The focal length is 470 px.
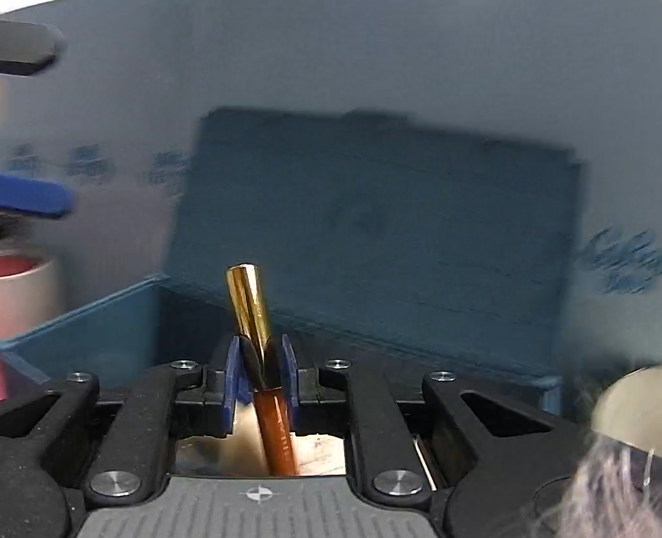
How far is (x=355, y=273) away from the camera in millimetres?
218

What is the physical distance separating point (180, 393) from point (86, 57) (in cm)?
32.0

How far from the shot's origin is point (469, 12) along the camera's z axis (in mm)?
197

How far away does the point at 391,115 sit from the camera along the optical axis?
0.222 metres

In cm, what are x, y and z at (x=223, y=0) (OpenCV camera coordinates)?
(-5.6, -15.0, 23.4)

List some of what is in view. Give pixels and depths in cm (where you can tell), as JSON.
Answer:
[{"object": "open blue storage box", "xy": [403, 213], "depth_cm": 21.4}, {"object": "red-topped tape roll", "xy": [6, 278]}]

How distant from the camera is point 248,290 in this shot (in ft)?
0.425

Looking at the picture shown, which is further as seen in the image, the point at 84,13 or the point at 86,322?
the point at 84,13

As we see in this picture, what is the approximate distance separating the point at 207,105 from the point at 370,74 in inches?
3.82

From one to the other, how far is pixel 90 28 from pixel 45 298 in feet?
0.712

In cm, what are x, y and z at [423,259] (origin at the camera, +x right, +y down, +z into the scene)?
(4.1, -0.4, 20.9)

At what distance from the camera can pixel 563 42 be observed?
0.187 meters

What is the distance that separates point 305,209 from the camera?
229 millimetres

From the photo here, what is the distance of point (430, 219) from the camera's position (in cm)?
21.0

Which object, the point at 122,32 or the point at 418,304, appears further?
the point at 122,32

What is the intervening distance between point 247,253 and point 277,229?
1.9 centimetres

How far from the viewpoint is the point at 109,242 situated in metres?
0.348

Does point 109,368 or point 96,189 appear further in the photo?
point 96,189
